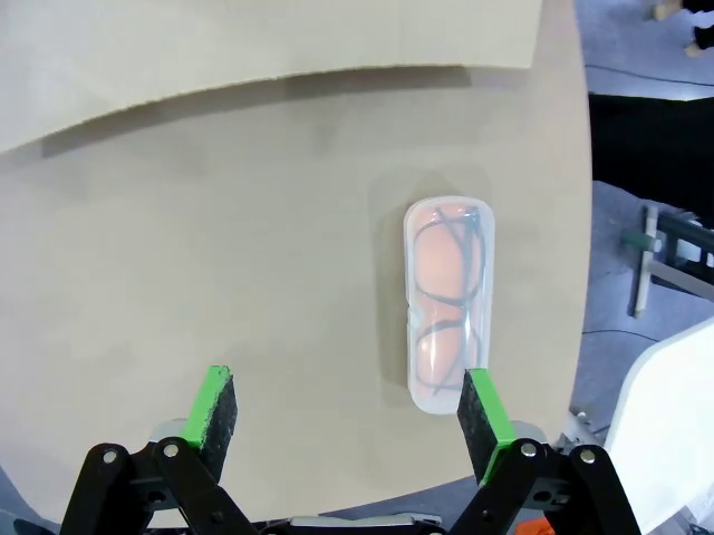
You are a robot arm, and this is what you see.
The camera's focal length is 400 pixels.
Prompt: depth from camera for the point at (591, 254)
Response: 51.1 inches

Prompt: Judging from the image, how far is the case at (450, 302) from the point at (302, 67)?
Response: 7.5 inches

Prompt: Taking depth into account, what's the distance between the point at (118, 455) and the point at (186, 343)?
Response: 7.7 inches

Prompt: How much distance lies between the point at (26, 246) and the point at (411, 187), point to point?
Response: 11.1 inches

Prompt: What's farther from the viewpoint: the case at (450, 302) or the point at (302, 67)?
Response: The case at (450, 302)

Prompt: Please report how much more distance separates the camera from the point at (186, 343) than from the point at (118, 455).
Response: 7.3 inches

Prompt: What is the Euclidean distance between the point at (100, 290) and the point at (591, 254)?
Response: 58.3 inches

